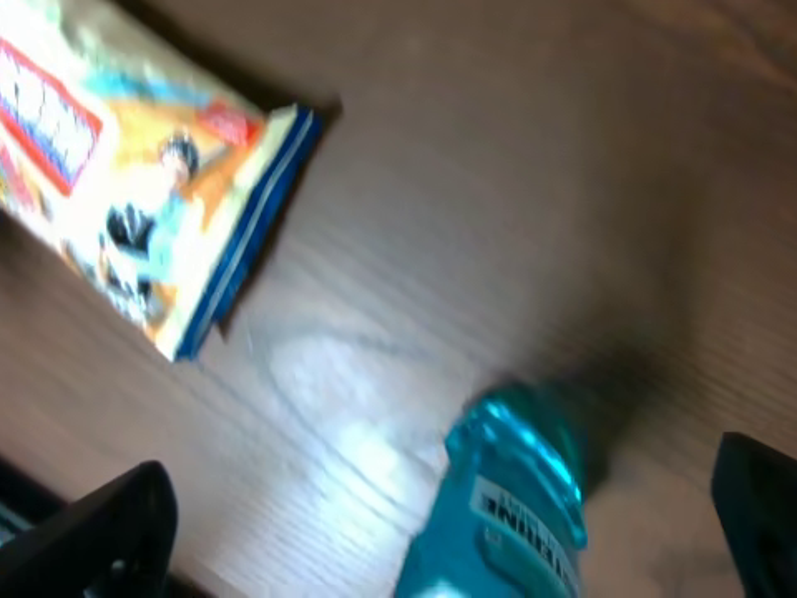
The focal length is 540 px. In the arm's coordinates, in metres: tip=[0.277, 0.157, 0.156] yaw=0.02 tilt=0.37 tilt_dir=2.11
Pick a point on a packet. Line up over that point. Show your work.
Packet: pixel (135, 163)
Spot straight below the gripper: (494, 331)
Offset right in the image ≈ -0.149 m
Offset up in the image ≈ 0.075 m
Image right, in the arm's axes = (cos(yaw), sin(yaw)) = (cos(0.02), sin(0.02)) = (1.000, 0.020)
Image up, in the arm's axes = (-sin(yaw), cos(yaw)) = (-0.020, 1.000)
Move = offset right × image right + offset up × image up = -0.149 × (1.000, 0.020) + 0.075 × (-0.020, 1.000) = (-0.150, 0.072) m
Target = tip + move = (0.277, 0.157) + (-0.150, 0.072) = (0.127, 0.229) m
Distance to move = √((-0.150)² + 0.072²) = 0.166 m
Lined up already (within 0.02 m)? 0.166 ≥ 0.02, so no
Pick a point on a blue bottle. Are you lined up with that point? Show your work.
Blue bottle: pixel (500, 542)
Spot straight below the gripper: (494, 331)
Offset right in the image ≈ 0.010 m
Offset up in the image ≈ -0.044 m
Image right, in the arm's axes = (cos(yaw), sin(yaw)) = (cos(0.02), sin(0.02)) = (1.000, 0.020)
Image up, in the arm's axes = (-sin(yaw), cos(yaw)) = (-0.020, 1.000)
Move = offset right × image right + offset up × image up = 0.010 × (1.000, 0.020) + (-0.044) × (-0.020, 1.000) = (0.011, -0.044) m
Target = tip + move = (0.277, 0.157) + (0.011, -0.044) = (0.288, 0.113) m
Distance to move = √(0.011² + (-0.044)²) = 0.045 m
Lined up (within 0.02 m)? 0.045 ≥ 0.02, so no
